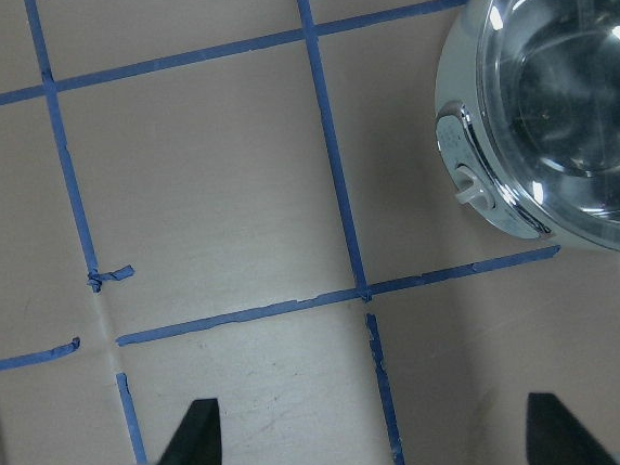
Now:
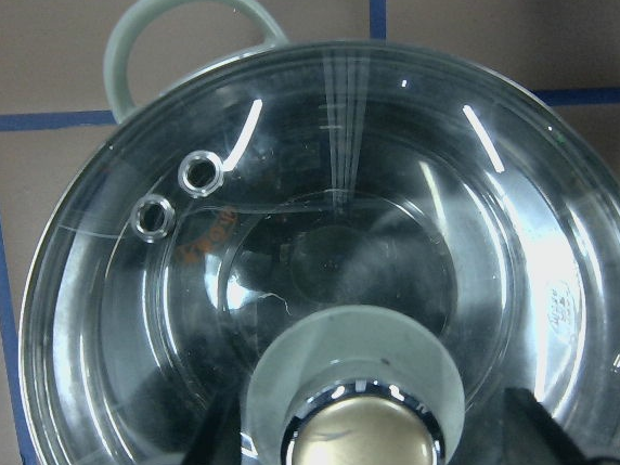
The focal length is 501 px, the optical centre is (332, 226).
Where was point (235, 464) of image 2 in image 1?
on the gripper
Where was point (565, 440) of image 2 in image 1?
on the gripper
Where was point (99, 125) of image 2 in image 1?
[390, 19]
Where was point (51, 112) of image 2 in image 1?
[357, 15]
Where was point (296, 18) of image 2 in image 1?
out of view
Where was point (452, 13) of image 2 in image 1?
out of view
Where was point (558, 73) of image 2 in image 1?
out of view
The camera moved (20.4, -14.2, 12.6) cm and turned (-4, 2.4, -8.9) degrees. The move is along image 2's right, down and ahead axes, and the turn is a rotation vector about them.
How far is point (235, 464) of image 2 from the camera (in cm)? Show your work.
Match in image 1: it moves with the camera, so can't triangulate
Depth ≈ 14.0 cm
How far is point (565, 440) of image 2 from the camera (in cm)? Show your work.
Match in image 1: it moves with the camera, so can't triangulate
Depth ≈ 11.9 cm
